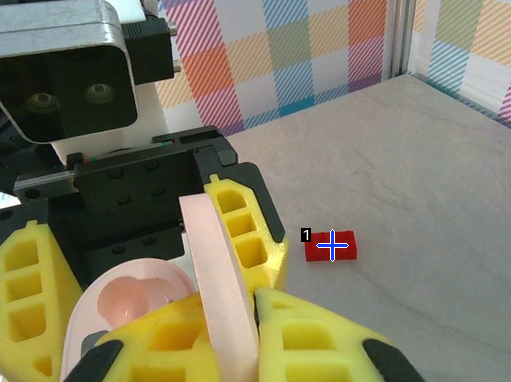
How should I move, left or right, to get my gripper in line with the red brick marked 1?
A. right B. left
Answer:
A
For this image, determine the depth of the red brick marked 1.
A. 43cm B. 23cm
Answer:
A
